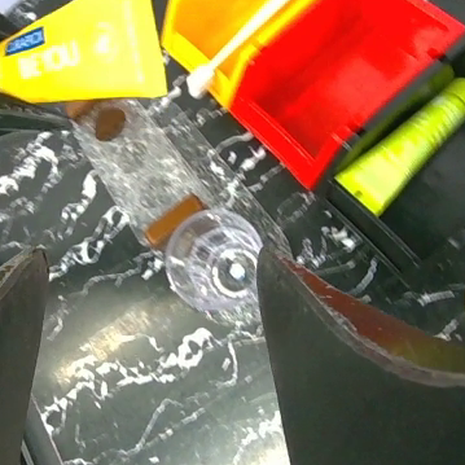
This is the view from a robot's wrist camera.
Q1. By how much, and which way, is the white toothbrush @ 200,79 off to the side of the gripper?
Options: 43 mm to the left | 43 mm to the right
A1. 43 mm to the right

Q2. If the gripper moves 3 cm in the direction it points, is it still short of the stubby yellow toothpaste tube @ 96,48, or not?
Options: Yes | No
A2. Yes

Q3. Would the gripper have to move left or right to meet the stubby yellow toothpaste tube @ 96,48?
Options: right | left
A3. left

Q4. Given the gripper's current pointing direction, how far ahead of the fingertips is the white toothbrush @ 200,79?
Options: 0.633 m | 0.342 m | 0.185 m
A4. 0.342 m

